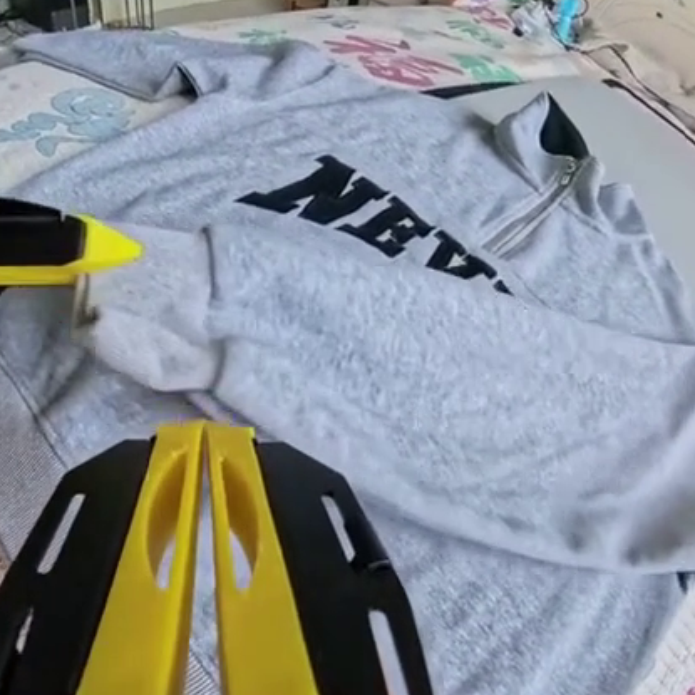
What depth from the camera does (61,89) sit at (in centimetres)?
69.2

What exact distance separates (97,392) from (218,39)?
0.96 metres

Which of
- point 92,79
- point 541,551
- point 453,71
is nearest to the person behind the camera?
point 541,551

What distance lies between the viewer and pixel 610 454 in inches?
18.65

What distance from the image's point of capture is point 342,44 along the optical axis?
1072 mm

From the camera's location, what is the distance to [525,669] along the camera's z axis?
33.4cm

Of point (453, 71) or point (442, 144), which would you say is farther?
point (453, 71)

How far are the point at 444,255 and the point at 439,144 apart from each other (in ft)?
0.95

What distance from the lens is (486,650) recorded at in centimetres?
33.3

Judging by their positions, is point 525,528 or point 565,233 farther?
point 565,233

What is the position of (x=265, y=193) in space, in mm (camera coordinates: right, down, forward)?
(-92, -191, 567)

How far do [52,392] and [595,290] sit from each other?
0.68 meters

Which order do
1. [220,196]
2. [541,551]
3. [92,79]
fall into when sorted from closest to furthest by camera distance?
[541,551] → [220,196] → [92,79]

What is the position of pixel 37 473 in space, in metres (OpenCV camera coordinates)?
(-0.241, 0.093, 0.302)

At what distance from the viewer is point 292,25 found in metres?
1.10

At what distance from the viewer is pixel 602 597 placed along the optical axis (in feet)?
1.31

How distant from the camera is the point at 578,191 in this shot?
0.76m

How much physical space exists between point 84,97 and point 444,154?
60.6 cm

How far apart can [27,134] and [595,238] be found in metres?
0.89

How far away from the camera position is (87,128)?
0.64 m

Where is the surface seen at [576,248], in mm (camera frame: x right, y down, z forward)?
(349, -155, 692)

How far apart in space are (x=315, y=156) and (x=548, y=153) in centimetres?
46.9
